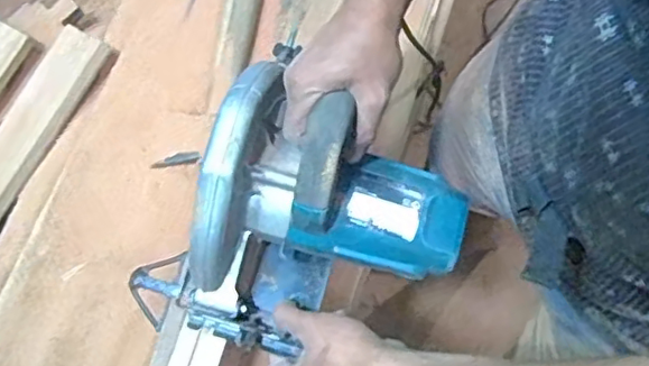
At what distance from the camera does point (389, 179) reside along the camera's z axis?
0.552 metres

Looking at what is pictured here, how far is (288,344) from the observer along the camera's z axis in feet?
1.931

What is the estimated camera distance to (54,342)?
709 mm

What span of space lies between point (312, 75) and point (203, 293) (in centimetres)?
21.7

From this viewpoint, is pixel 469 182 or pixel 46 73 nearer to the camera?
pixel 469 182

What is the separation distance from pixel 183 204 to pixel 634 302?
1.560 feet

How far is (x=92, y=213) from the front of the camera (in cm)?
75.6

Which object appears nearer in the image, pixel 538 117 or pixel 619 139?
pixel 619 139

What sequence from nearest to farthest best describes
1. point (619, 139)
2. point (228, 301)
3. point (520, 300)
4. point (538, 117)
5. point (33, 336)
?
point (619, 139), point (538, 117), point (228, 301), point (33, 336), point (520, 300)

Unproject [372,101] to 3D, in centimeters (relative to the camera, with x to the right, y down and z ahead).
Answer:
(3.7, -6.3, 49.7)

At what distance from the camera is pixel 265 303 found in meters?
0.604

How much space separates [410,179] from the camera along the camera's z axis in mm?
557

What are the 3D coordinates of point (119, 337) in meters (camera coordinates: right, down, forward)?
(-0.222, 0.166, 0.705)

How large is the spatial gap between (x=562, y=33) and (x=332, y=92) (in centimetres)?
16.6

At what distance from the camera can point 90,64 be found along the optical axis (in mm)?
810

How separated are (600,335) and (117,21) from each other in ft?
2.230

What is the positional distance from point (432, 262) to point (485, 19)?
116.6 centimetres

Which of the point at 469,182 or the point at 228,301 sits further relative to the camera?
the point at 469,182

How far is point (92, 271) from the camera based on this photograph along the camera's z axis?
0.736m

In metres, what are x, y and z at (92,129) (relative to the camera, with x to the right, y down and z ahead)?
(-0.282, -0.065, 0.784)

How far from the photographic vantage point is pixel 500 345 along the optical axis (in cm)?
125.6

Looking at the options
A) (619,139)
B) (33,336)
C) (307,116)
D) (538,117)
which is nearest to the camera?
(619,139)

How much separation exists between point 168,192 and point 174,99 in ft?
0.382
